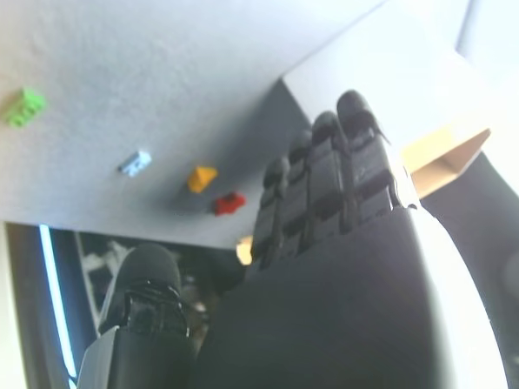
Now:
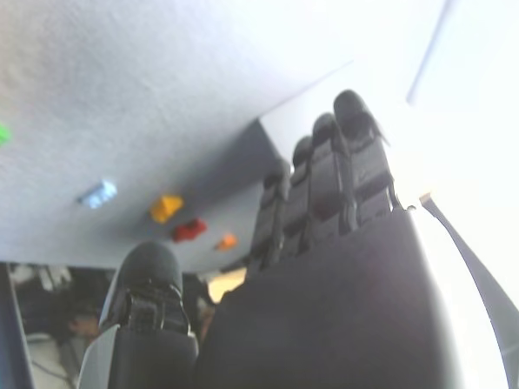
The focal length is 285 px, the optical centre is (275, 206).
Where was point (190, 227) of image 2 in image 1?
[228, 200]
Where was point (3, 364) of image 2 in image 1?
[74, 322]
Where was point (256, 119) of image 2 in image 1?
[280, 79]
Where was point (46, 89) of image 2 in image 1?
[69, 55]
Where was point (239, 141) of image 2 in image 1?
[265, 105]
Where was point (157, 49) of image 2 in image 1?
[165, 5]
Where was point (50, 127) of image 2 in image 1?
[80, 95]
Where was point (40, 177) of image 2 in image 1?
[80, 147]
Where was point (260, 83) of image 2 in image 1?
[278, 37]
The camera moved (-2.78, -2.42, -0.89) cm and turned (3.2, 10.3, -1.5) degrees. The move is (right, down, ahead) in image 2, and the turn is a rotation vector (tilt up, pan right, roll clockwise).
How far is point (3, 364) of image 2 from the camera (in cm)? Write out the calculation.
Same point in image 1: (74, 322)
Lens distortion: too large to triangulate
Depth by eye: about 47.0 cm
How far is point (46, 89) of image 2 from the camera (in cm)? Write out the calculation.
Same point in image 1: (69, 55)
Lens distortion: small
Corrected for the turn = (69, 55) rotated by (-3.2, -10.3, 1.5) degrees = (-8, 45)
Disparity in x = -8 - 46 = -54 px
Pixels from centre = -8 - 275 = -283 px
Depth = (focal length * move right - pixels from centre * move ahead) / disparity = (285 * (-2.78) - (-283) * (-0.89)) / (-54) = (-792.3 - 251.87) / (-54) = -1044.17 / (-54) = 19.3 cm
